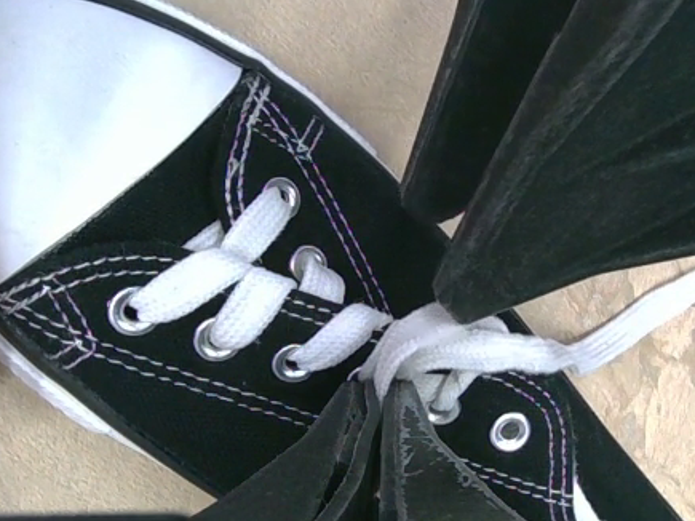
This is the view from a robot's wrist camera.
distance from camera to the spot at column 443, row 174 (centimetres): 14.0
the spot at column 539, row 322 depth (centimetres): 20.5
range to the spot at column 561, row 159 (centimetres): 9.9
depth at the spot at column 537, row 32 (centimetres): 12.0
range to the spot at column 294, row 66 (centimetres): 19.4
